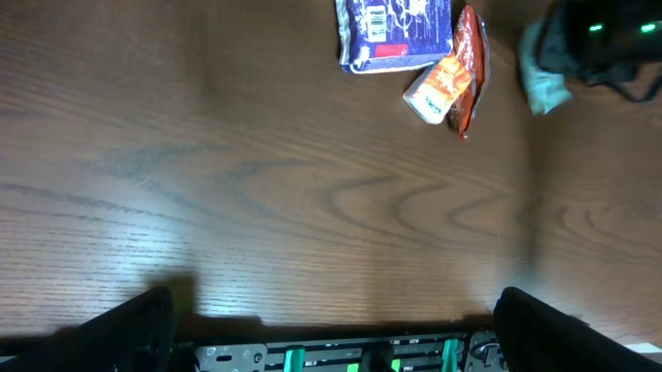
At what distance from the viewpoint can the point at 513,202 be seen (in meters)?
0.53

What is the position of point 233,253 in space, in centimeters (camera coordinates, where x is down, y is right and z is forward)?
(7.2, -10.8, 36.2)

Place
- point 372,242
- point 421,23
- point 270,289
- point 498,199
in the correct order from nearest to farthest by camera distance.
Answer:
point 421,23
point 270,289
point 372,242
point 498,199

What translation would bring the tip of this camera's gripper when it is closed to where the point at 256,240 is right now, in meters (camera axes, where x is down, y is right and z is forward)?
(0.025, -0.084, 0.275)

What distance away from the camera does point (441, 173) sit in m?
0.47

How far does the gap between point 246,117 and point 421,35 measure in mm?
206

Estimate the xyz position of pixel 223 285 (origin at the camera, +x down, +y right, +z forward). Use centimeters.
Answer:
(10.7, -11.8, 36.2)

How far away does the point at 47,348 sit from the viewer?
0.06 metres

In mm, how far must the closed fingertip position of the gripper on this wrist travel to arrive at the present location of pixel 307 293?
326

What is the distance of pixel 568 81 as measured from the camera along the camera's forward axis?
55.4 cm

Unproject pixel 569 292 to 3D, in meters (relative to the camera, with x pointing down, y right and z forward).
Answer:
(0.200, 0.445, 0.625)

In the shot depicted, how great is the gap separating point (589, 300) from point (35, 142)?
2.902ft

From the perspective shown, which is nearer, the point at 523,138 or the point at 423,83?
the point at 423,83

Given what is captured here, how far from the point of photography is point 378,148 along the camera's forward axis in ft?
1.38

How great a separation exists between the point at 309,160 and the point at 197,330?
22.0 centimetres

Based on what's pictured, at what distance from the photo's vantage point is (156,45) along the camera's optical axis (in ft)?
1.01

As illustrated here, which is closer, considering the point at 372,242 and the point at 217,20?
the point at 217,20

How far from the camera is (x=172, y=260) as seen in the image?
33.8 cm

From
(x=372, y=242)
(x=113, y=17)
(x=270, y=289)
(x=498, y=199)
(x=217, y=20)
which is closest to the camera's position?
(x=113, y=17)

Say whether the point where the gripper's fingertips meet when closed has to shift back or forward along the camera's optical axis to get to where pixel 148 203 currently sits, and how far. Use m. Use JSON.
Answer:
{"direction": "forward", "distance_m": 0.228}

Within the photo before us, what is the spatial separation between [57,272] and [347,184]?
298 millimetres

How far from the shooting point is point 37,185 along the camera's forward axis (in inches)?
11.27

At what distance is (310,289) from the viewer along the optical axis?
0.41 m

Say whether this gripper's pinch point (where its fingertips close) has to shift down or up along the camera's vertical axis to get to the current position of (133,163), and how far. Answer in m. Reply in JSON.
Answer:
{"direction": "up", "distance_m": 0.055}

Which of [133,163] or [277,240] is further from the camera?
[277,240]

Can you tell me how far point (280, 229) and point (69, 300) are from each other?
20.6 cm

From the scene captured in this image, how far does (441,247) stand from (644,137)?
540mm
